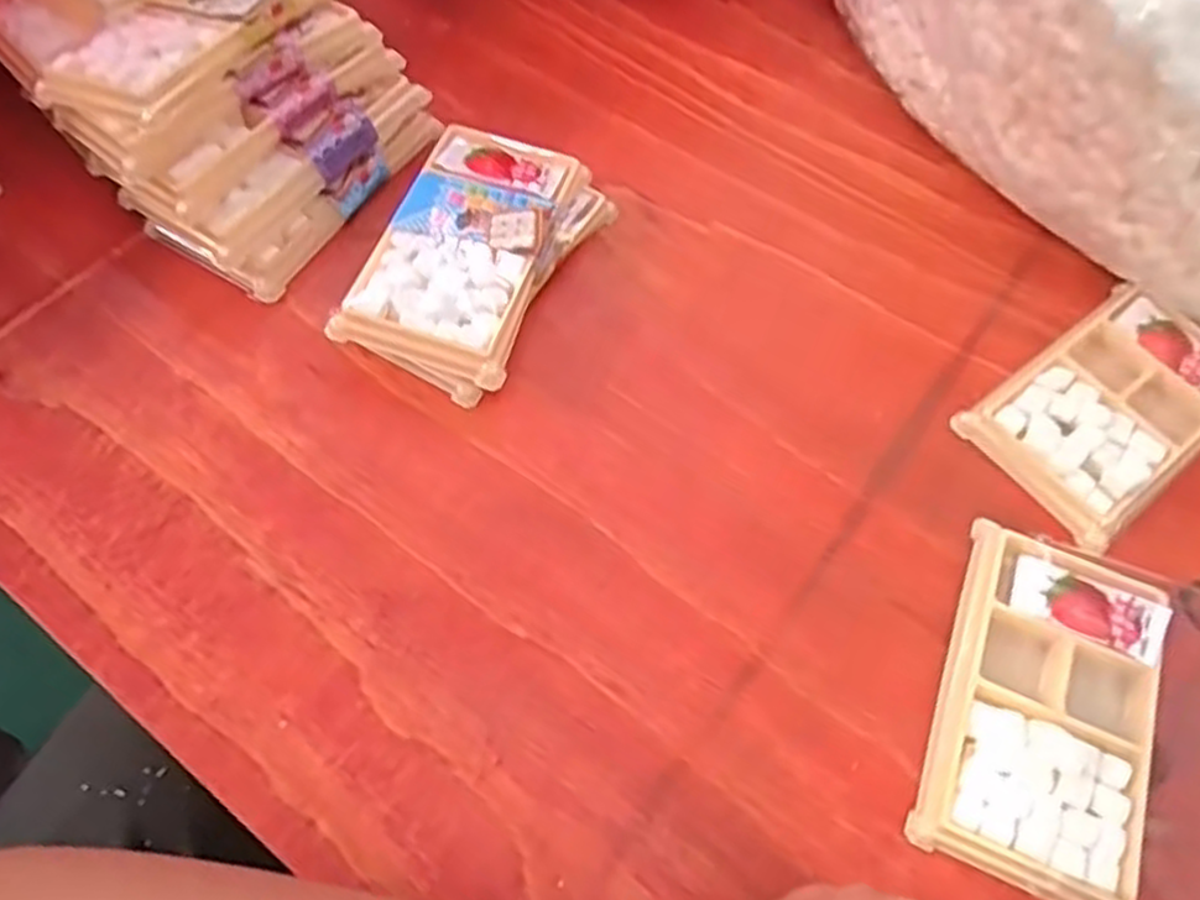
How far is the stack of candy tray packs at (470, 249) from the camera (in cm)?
41.6
